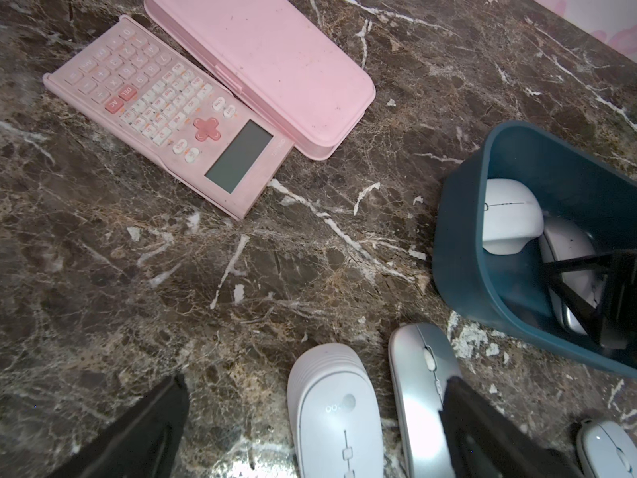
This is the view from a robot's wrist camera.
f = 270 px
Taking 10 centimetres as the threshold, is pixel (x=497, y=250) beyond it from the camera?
yes
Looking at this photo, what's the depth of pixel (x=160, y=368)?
~17.2 centimetres
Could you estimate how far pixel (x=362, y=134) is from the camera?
~26.1 centimetres
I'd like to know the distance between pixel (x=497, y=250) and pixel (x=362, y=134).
~16.7 centimetres
